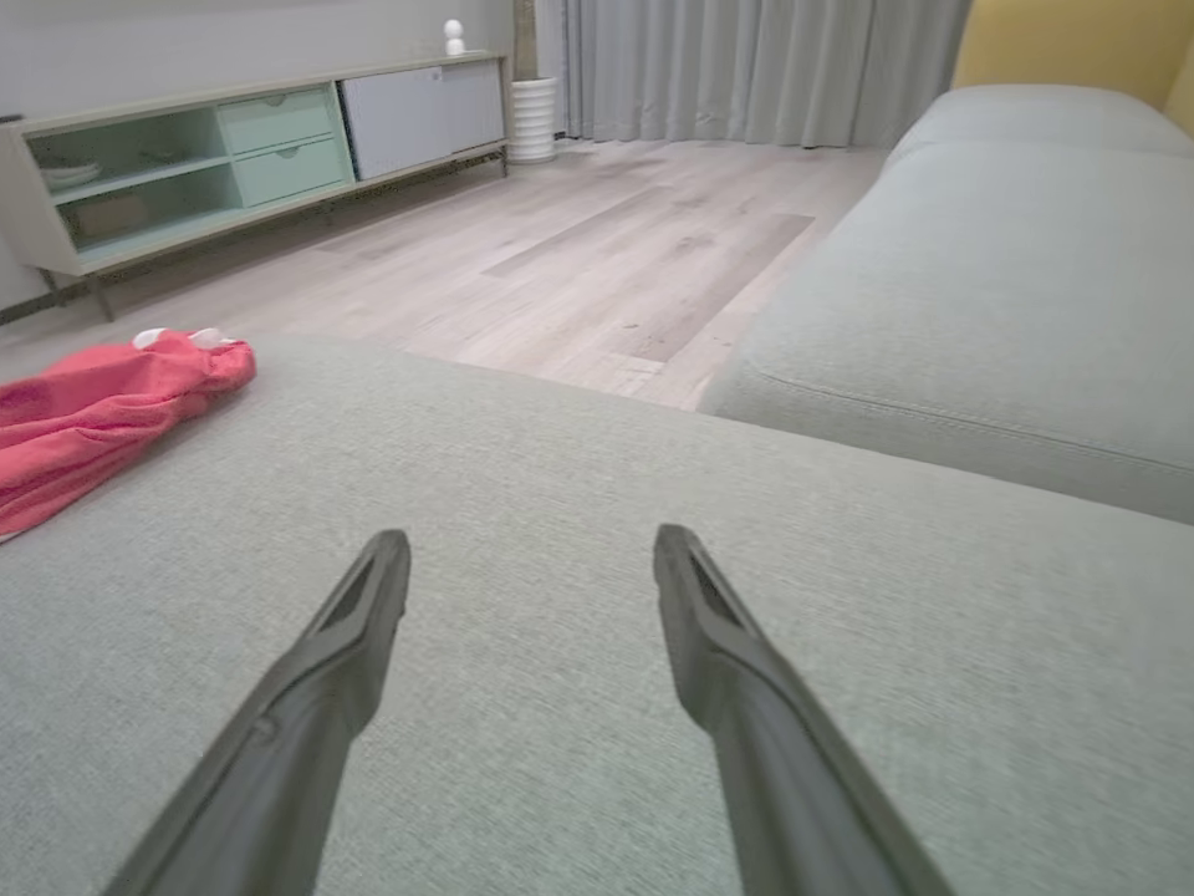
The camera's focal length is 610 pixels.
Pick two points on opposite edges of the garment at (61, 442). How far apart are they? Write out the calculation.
True size ≈ 7.8 cm
Endpoints: (29, 377), (86, 492)
Apparent size = √((86 − 29)² + (492 − 377)²) = 128 px
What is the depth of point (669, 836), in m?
0.177
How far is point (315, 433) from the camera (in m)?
0.387
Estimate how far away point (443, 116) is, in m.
2.430
